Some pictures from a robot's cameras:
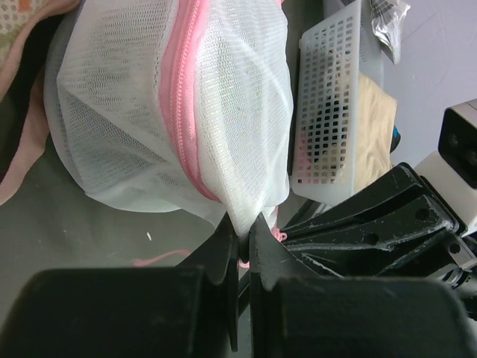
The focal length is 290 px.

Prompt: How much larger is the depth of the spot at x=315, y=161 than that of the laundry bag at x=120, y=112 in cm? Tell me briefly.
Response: Close to 32.2 centimetres.

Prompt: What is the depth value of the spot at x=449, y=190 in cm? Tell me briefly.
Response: 18.7 centimetres from the camera.

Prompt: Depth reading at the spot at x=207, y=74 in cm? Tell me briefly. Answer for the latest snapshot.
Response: Depth: 10.3 centimetres.

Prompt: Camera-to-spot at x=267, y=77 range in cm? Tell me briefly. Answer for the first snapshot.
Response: 14.3 centimetres.

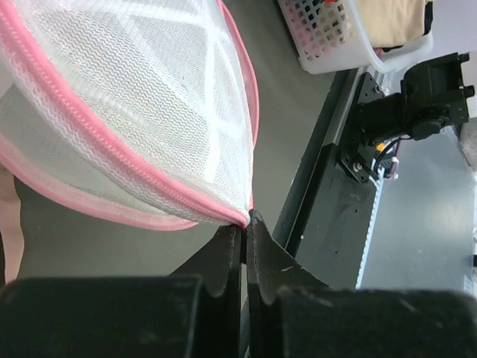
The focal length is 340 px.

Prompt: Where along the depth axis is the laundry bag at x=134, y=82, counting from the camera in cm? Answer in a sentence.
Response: It's roughly 10.3 centimetres from the lens.

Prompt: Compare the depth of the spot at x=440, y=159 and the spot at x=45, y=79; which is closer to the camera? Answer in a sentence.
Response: The spot at x=45, y=79 is closest.

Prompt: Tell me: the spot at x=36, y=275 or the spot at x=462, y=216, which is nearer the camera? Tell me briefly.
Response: The spot at x=36, y=275, I think.

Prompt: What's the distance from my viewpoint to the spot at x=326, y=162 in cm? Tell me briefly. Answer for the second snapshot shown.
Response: Maybe 44.8 centimetres.

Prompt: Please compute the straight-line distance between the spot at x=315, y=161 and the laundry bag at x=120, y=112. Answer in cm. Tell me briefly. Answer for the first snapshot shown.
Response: Just about 35.9 centimetres.

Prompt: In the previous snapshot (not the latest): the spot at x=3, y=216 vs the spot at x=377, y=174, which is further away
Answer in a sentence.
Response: The spot at x=377, y=174 is deeper.

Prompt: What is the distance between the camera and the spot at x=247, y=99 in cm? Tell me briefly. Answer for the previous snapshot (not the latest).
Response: Looks like 12.6 centimetres.

